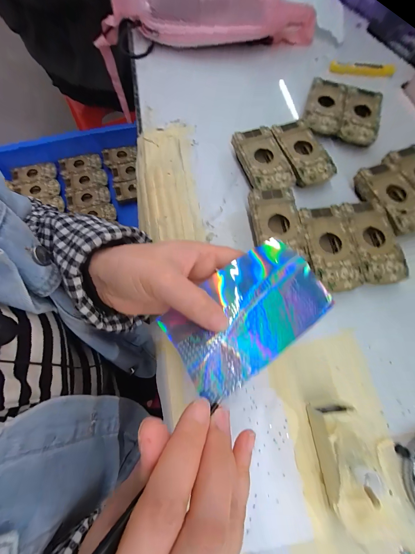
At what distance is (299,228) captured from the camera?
245 millimetres

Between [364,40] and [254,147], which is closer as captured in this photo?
[254,147]

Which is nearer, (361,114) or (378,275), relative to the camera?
(378,275)

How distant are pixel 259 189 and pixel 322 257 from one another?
0.106m

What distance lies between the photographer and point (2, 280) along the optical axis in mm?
150

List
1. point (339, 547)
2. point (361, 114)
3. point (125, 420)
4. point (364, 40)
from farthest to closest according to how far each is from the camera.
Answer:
point (364, 40) > point (361, 114) > point (125, 420) > point (339, 547)

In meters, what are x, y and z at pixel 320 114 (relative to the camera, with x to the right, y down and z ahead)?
(0.154, -0.221, 0.309)

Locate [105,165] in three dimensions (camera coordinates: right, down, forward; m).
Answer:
(-0.254, -0.278, 0.567)

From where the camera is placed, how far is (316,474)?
0.194 m

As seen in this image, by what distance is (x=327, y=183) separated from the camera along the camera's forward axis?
283 mm

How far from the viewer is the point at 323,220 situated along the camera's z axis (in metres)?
0.250

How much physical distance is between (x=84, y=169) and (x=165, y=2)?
349mm

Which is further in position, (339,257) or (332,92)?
(332,92)

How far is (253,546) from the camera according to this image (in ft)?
0.582

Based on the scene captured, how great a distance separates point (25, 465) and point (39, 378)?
54 millimetres

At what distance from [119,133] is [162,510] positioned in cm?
66.6

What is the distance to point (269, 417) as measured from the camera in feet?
0.682

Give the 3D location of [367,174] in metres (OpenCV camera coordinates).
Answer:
(0.193, -0.123, 0.272)

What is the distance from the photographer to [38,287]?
17.5 centimetres

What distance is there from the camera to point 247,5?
0.328 metres

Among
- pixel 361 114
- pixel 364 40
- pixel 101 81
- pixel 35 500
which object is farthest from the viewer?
pixel 101 81

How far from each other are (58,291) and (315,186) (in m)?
0.305

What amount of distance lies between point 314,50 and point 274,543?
647 millimetres
